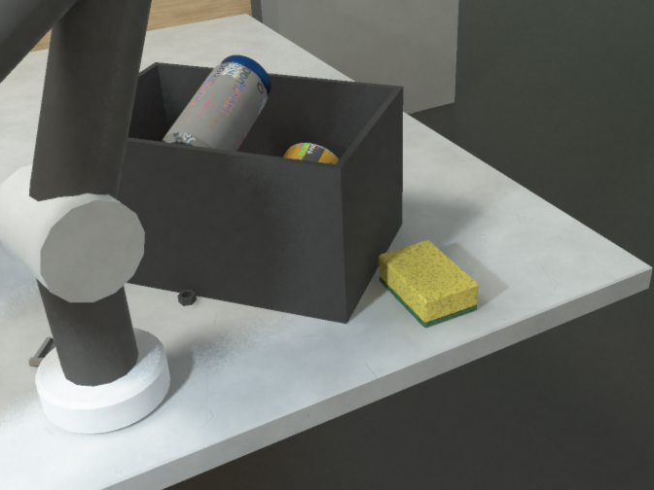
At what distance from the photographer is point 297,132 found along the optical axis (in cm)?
93.1

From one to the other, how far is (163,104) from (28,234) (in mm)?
411

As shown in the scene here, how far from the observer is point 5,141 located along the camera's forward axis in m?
1.20

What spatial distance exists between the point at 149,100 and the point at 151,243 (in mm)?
202

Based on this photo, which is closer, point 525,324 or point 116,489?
point 116,489

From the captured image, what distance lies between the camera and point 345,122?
902 mm

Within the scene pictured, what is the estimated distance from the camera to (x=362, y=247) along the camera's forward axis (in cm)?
80.8

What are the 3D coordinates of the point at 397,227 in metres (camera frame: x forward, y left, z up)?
(0.933, -0.081, 0.020)

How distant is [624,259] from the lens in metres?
0.87

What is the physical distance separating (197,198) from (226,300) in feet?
0.39

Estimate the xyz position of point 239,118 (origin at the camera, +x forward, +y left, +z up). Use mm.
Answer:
(812, 86, 126)

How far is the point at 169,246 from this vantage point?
0.82m

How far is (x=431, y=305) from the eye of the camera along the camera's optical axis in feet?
2.53

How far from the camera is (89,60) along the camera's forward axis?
57.0 cm

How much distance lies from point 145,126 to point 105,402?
0.38 m

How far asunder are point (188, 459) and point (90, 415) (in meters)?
0.09

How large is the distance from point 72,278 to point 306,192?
0.727ft

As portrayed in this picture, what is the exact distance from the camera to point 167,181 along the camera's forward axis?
78.1 cm

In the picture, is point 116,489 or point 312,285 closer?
point 116,489

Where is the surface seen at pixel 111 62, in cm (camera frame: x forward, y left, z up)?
(57.6, 15.1, 12.8)
